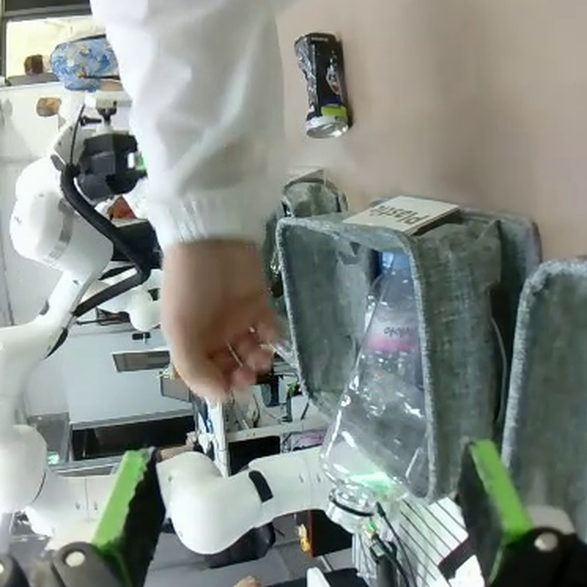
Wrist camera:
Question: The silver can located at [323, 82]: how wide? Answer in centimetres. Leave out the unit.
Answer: 4.8

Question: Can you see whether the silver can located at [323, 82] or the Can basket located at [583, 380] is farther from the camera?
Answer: silver can

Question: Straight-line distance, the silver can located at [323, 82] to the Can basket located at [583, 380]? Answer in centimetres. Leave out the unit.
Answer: 49.2

